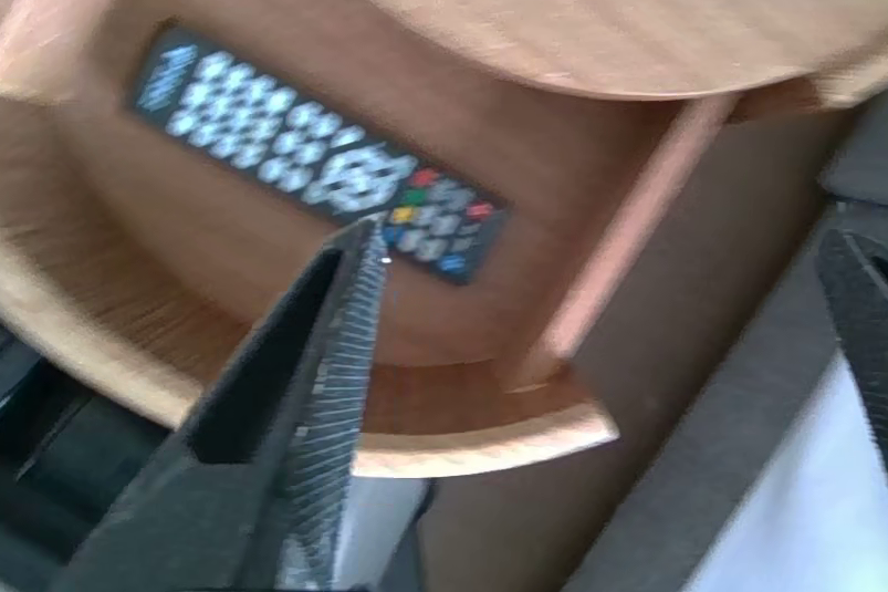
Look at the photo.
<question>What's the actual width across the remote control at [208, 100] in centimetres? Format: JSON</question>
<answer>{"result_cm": 4.9}</answer>
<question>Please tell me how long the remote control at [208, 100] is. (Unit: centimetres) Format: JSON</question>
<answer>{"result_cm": 18.5}</answer>
